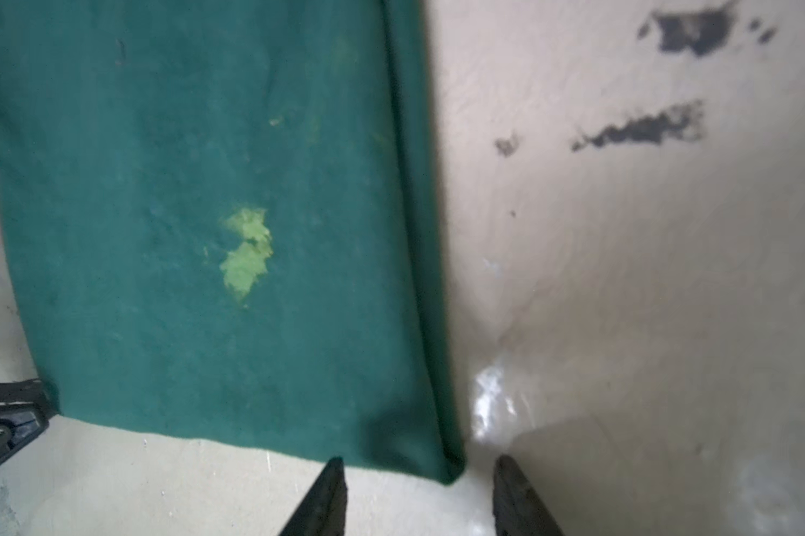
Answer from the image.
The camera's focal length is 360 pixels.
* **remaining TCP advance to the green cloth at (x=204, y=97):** 0.07 m
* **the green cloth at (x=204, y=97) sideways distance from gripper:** Left by 0.07 m
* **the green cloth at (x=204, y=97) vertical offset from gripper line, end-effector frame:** Up by 0.08 m
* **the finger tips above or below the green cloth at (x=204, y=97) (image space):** Below
